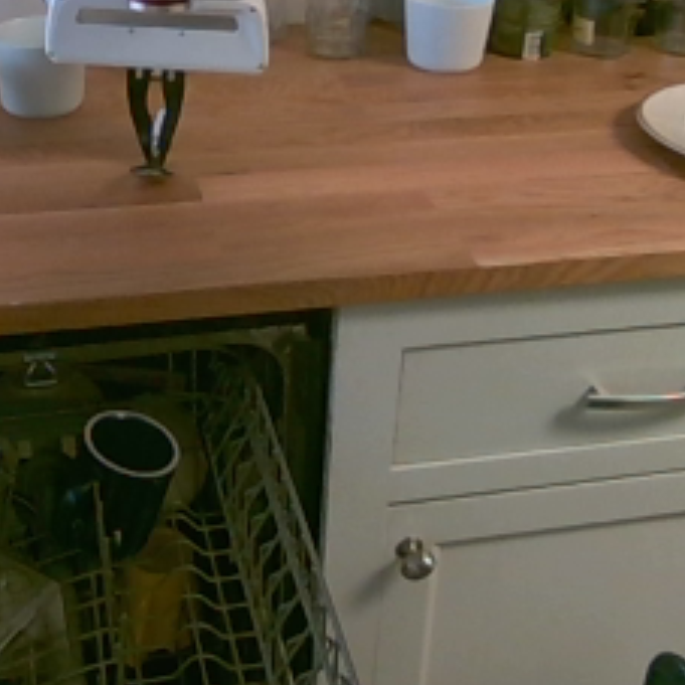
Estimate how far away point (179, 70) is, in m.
1.084
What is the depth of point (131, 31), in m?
1.063
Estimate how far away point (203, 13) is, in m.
1.053
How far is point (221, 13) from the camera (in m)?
1.052
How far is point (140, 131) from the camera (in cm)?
111.4
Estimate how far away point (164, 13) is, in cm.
105.6
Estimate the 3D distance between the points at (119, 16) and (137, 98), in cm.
8.0
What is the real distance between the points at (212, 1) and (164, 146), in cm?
15.5
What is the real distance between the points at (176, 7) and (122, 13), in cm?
5.0
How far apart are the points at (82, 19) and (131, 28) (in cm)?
4.3
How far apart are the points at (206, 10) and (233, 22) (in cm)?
2.6
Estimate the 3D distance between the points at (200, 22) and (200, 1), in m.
0.027
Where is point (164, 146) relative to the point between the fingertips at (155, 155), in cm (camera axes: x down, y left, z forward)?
-0.8, -0.9, -1.8
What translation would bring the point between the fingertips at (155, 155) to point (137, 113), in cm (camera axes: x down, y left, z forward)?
-3.8, 1.6, -3.1
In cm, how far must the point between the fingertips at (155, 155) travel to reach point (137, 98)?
6.6
